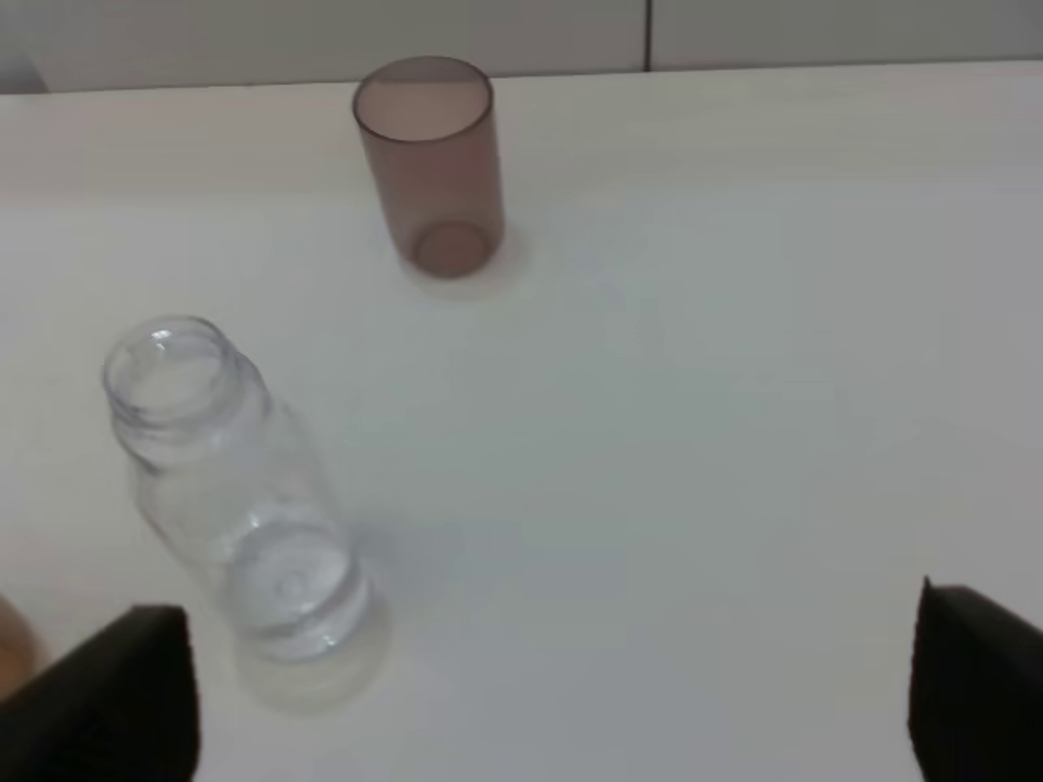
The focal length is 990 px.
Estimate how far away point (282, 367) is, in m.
0.519
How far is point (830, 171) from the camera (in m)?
0.606
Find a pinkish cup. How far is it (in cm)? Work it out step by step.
Location: (427, 163)
Edges: (409, 58), (476, 271)
Size in pixels = √((476 − 409)² + (271 − 58)²) = 223 px
Actual size ≈ 11.8 cm
Distance = focal length × actual size / size in pixels = 990 × 11.8 / 223 = 52.4 cm
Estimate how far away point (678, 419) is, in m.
0.489
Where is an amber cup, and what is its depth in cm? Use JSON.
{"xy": [8, 644], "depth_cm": 41.3}
